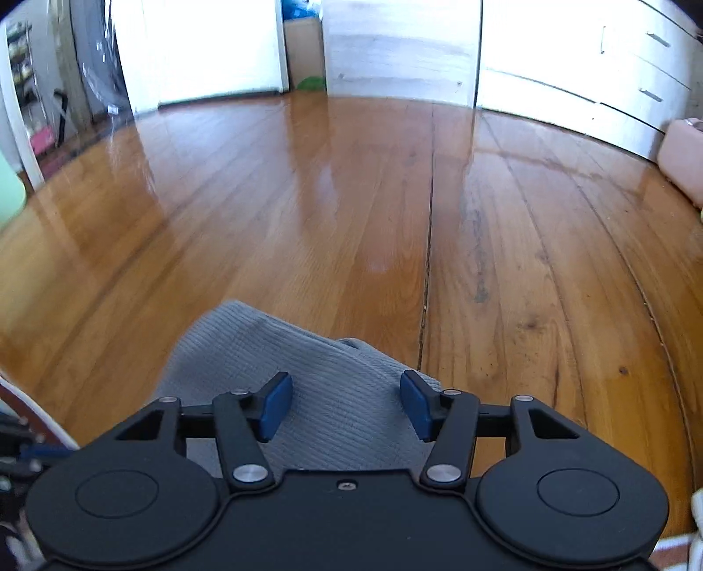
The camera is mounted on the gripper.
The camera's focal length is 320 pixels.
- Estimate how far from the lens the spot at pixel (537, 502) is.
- Approx. 0.043 m
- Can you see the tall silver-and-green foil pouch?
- No
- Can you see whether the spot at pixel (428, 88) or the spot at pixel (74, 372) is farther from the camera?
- The spot at pixel (428, 88)
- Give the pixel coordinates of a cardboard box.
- (303, 53)
